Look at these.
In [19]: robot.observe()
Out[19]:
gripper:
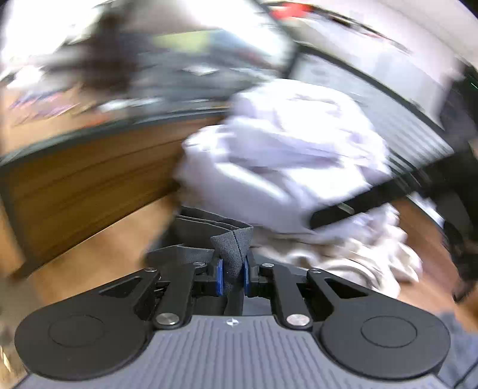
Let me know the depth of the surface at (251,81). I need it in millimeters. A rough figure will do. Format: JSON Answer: {"value_mm": 403}
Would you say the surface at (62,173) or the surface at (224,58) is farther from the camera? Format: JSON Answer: {"value": "surface at (224,58)"}
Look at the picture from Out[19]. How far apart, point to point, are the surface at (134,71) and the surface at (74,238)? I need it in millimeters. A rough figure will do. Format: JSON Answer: {"value_mm": 201}
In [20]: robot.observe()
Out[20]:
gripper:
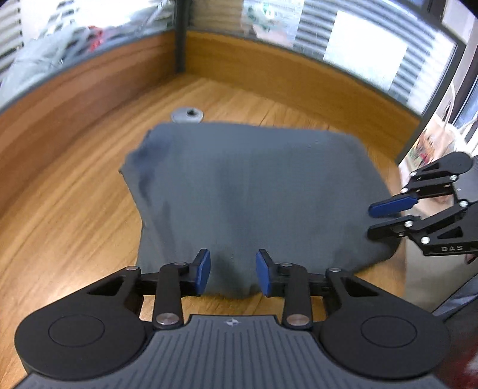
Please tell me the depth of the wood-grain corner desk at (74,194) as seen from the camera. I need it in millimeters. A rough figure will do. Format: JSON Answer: {"value_mm": 252}
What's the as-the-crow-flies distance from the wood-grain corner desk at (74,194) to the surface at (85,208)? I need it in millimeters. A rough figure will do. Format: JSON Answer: {"value_mm": 36}
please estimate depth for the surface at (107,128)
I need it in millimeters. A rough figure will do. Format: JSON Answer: {"value_mm": 348}
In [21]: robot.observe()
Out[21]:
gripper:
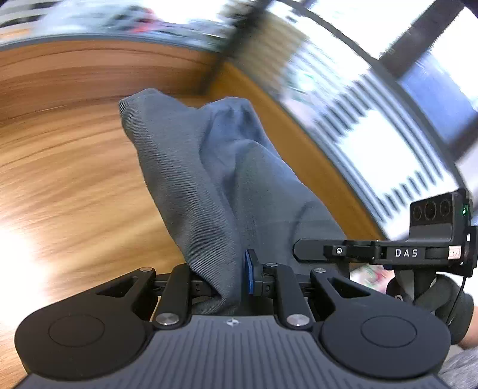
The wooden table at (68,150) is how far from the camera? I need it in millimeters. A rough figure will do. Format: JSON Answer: {"value_mm": 246}
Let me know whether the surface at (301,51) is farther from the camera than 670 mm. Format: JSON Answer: {"value": false}
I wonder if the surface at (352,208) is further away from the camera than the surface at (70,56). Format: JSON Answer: {"value": true}
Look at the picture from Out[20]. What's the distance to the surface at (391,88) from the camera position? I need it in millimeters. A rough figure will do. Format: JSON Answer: {"value_mm": 335}
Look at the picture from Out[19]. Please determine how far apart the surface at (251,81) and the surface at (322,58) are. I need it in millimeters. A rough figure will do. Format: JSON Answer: {"value_mm": 241}
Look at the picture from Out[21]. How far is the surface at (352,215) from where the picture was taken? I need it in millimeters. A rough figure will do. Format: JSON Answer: {"value_mm": 411}
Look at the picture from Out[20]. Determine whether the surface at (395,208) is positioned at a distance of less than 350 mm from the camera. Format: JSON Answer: {"value": true}
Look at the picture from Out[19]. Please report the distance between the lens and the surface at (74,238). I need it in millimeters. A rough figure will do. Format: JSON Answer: {"value_mm": 216}
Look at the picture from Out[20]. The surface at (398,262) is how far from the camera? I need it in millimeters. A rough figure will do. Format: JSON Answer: {"value_mm": 258}
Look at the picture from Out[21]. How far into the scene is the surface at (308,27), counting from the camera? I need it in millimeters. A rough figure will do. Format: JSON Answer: {"value_mm": 354}
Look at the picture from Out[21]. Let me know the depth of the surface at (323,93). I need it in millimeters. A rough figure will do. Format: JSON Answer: {"value_mm": 395}
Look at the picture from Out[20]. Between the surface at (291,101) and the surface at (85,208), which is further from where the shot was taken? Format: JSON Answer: {"value": "surface at (291,101)"}
